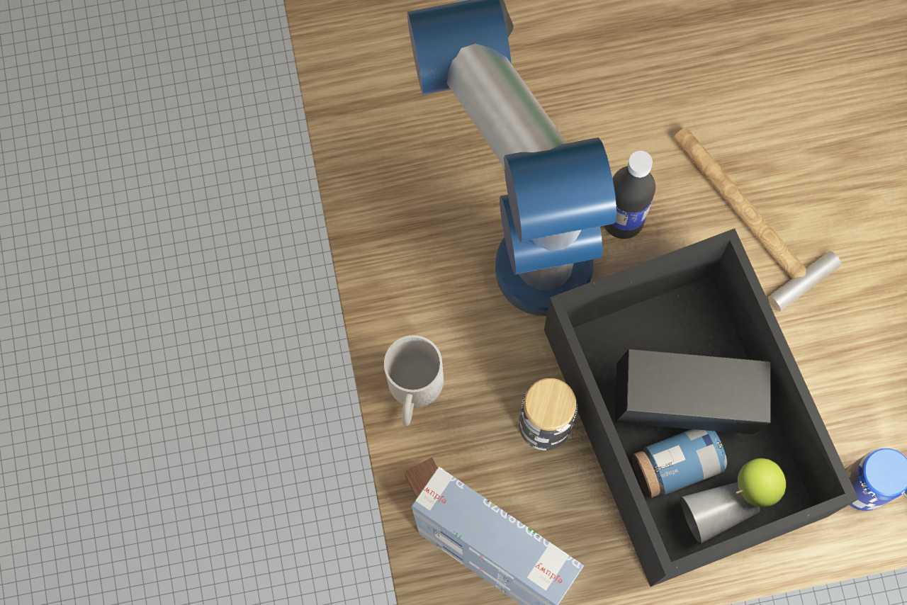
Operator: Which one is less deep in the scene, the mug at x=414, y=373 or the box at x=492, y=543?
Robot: Of the mug at x=414, y=373 and the box at x=492, y=543, the camera is closer to the box.
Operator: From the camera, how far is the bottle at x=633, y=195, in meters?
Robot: The distance from the camera to the bottle at x=633, y=195 is 2.02 m.
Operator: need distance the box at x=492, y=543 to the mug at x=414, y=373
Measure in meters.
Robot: The distance separating the box at x=492, y=543 and the mug at x=414, y=373 is roughly 0.40 m.
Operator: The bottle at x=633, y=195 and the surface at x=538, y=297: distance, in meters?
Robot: As the crow flies, the bottle at x=633, y=195 to the surface at x=538, y=297 is 0.20 m.
